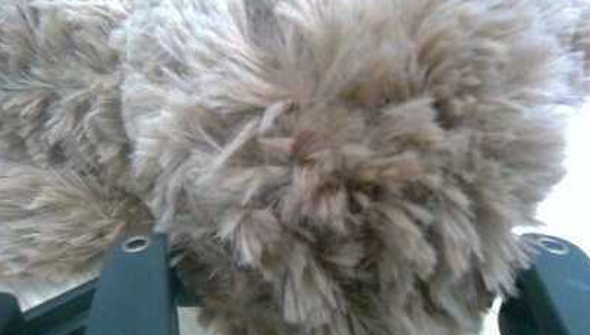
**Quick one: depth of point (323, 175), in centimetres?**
6.6cm or so.

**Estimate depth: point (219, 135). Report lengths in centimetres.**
I'd say 7.3cm.

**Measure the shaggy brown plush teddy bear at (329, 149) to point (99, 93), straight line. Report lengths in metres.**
About 0.092m apart.

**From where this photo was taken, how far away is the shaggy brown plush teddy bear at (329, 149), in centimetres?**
6.7cm.

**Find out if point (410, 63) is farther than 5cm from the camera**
Yes.

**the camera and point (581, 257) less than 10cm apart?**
Yes.

